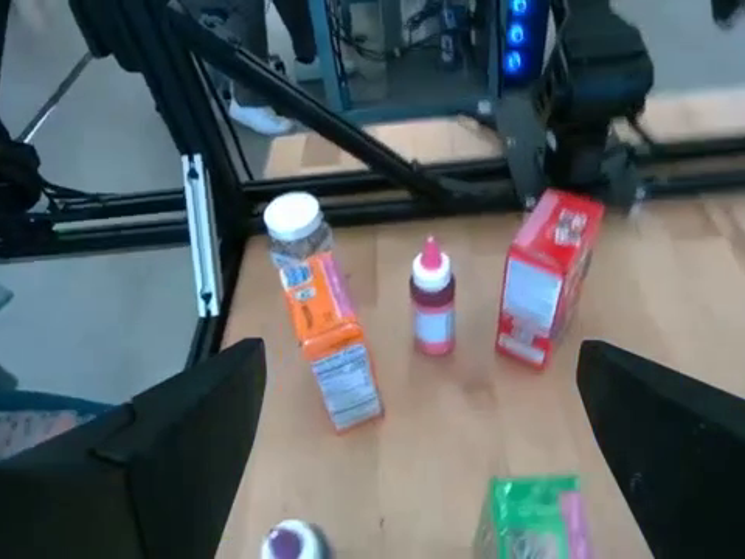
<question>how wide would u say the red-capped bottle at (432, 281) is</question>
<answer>0.031 metres</answer>
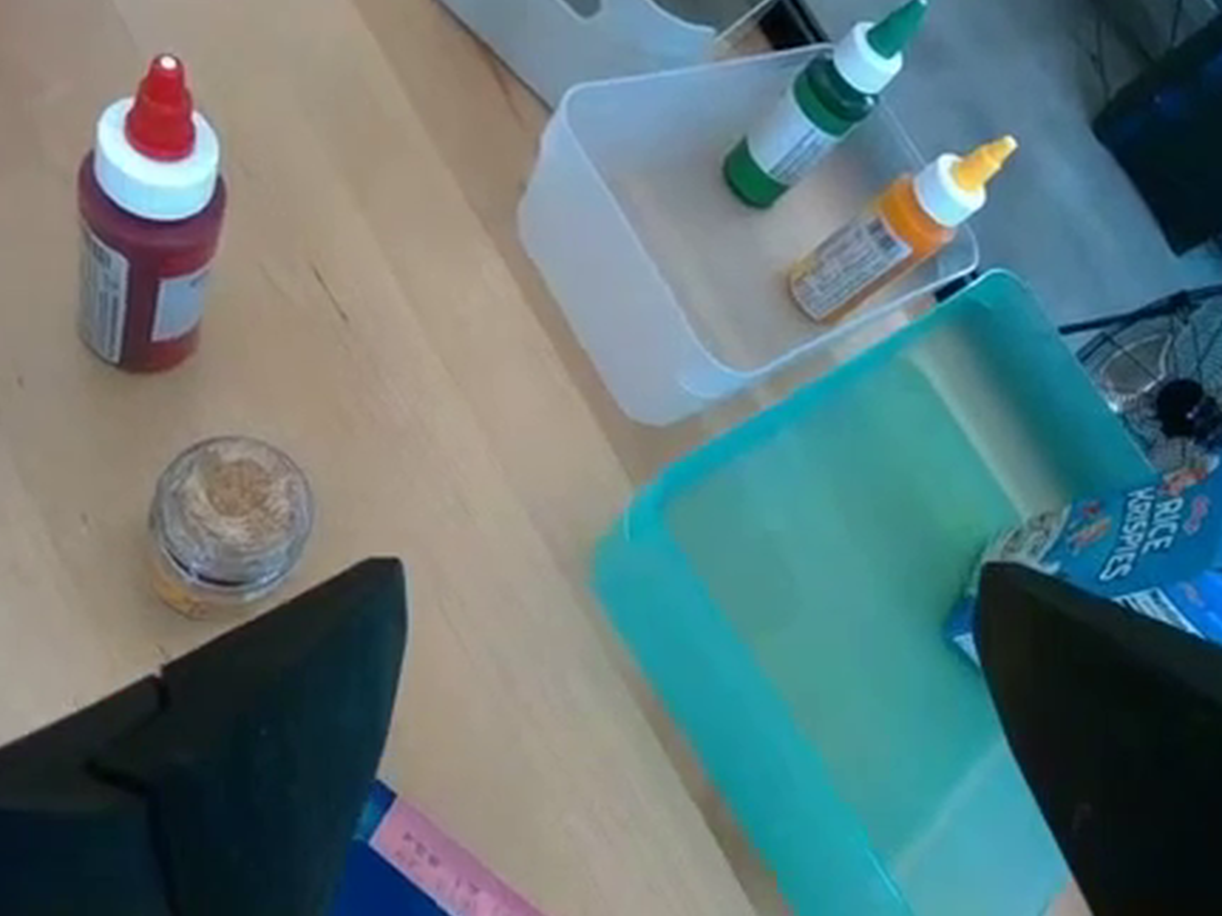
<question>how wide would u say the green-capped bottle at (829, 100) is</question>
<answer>0.034 metres</answer>
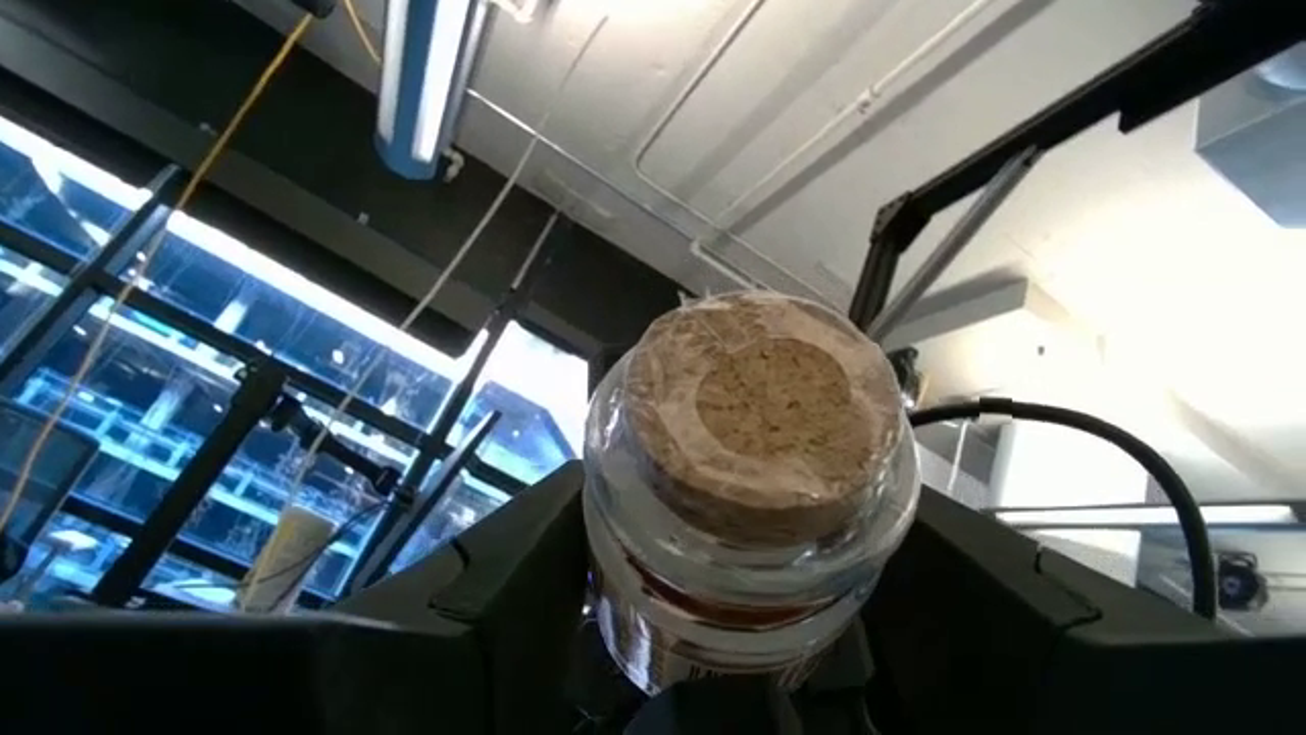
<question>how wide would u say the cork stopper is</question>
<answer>0.031 metres</answer>
